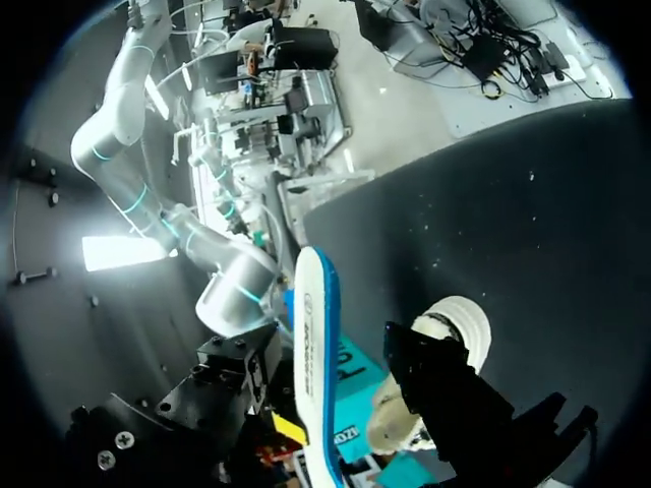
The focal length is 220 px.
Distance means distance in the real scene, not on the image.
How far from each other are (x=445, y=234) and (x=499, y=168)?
8.8 centimetres

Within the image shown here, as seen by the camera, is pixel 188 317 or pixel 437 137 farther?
pixel 188 317

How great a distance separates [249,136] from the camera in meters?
3.065

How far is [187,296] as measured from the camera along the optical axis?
13.172ft

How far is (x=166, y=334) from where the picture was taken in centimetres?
279.3

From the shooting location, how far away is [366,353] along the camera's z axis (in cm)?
47.0

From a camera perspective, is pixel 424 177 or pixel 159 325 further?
pixel 159 325

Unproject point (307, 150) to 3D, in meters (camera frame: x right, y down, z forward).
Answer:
(-0.318, -1.309, 2.616)

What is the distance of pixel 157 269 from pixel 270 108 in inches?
134.72

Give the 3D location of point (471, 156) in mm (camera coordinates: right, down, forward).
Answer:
(113, -76, 135)

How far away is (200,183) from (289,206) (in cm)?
409.7

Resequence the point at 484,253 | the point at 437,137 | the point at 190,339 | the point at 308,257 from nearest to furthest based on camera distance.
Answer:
the point at 308,257, the point at 484,253, the point at 437,137, the point at 190,339

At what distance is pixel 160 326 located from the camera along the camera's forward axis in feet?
8.786

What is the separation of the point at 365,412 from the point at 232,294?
37.1cm

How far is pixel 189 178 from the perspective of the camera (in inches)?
157.86

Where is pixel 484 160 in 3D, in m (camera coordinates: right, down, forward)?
(0.119, -0.070, 0.125)

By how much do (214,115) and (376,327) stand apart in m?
1.920

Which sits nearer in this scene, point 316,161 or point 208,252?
point 208,252

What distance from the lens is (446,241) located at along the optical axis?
0.190m

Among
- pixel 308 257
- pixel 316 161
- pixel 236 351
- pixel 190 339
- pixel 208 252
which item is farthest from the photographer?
pixel 190 339

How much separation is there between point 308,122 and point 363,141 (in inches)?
33.54

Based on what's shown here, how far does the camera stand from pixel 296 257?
135.1 centimetres

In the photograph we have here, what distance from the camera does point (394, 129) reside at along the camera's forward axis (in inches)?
45.05
